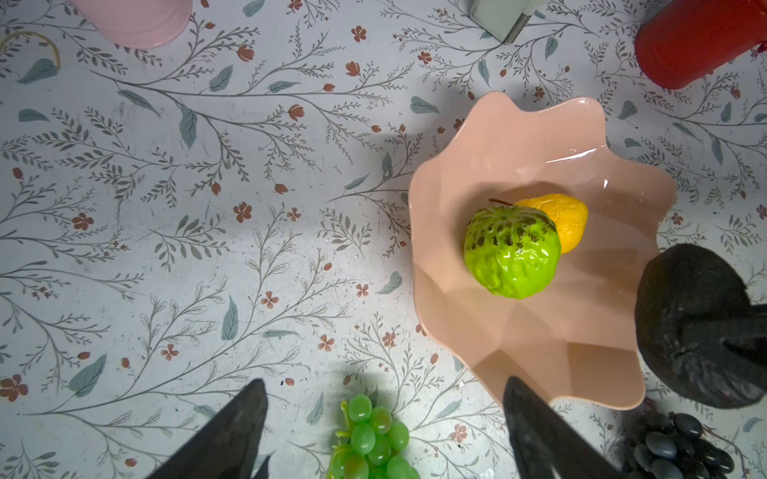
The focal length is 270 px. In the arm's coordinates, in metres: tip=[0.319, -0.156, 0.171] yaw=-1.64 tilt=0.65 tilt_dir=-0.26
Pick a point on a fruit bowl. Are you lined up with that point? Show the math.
Fruit bowl: pixel (557, 338)
Where the gripper would land if lowered straight down: (356, 329)
Offset right in the picture: about 0.186 m
Offset up in the picture: about -0.008 m
Picture right, in the arm's axes = (cos(yaw), sin(yaw)) = (cos(-1.64), sin(-1.64)) = (-0.069, -0.998)
Picture up, in the arm's axes = (-sin(yaw), cos(yaw)) = (0.998, -0.069)
Move = offset right * picture right + offset up * picture up = 0.186 * (-0.069, -0.998) + (-0.008) * (0.998, -0.069) = (-0.021, -0.185) m
Target = tip + move = (0.319, -0.156) + (-0.021, -0.185) = (0.298, -0.341) m
Length of the move = sqrt((-0.021)^2 + (-0.185)^2) = 0.186 m
Lined up (within 0.02 m)? 0.186 >= 0.02, so no
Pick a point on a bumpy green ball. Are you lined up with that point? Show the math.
Bumpy green ball: pixel (512, 248)
Where the gripper would land if lowered straight down: (356, 329)
Offset right in the picture: about 0.111 m
Offset up in the picture: about 0.062 m
Picture right, in the arm's axes = (cos(yaw), sin(yaw)) = (cos(-1.64), sin(-1.64)) = (-0.069, -0.998)
Picture up, in the arm's axes = (-sin(yaw), cos(yaw)) = (0.998, -0.069)
Move = offset right * picture right + offset up * picture up = 0.111 * (-0.069, -0.998) + 0.062 * (0.998, -0.069) = (0.054, -0.115) m
Target = tip + move = (0.319, -0.156) + (0.054, -0.115) = (0.373, -0.271) m
Length of the move = sqrt(0.054^2 + (-0.115)^2) = 0.127 m
Lined up (within 0.02 m)? 0.127 >= 0.02, so no
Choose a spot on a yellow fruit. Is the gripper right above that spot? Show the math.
Yellow fruit: pixel (565, 210)
Where the gripper would land if lowered straight down: (356, 329)
Offset right in the picture: about 0.176 m
Offset up in the picture: about 0.096 m
Picture right, in the arm's axes = (cos(yaw), sin(yaw)) = (cos(-1.64), sin(-1.64)) = (-0.069, -0.998)
Picture up, in the arm's axes = (-sin(yaw), cos(yaw)) = (0.998, -0.069)
Move = offset right * picture right + offset up * picture up = 0.176 * (-0.069, -0.998) + 0.096 * (0.998, -0.069) = (0.084, -0.182) m
Target = tip + move = (0.319, -0.156) + (0.084, -0.182) = (0.403, -0.338) m
Length of the move = sqrt(0.084^2 + (-0.182)^2) = 0.200 m
Lined up (within 0.02 m)? 0.200 >= 0.02, so no
